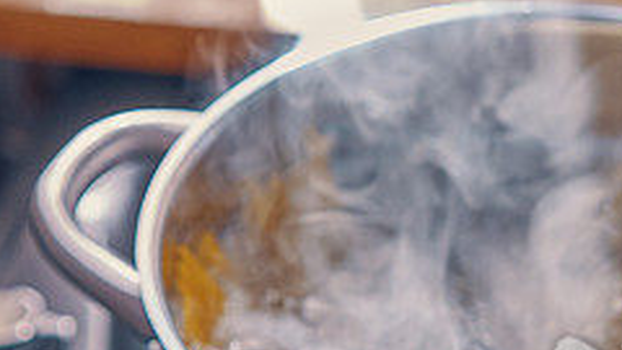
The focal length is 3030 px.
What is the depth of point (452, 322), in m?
0.90
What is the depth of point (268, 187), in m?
0.91
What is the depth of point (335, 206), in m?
0.93
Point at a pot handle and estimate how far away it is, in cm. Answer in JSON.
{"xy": [71, 190], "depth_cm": 87.4}
